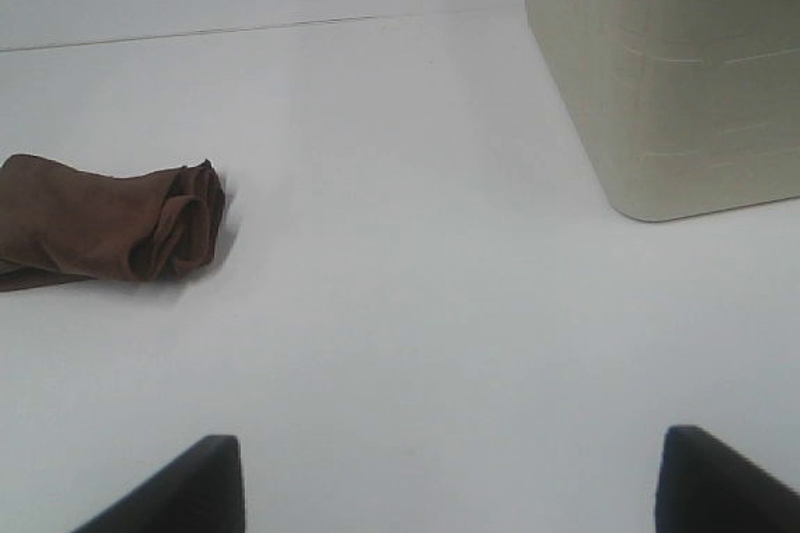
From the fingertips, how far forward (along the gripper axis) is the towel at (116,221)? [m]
0.369

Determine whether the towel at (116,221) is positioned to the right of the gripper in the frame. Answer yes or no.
no

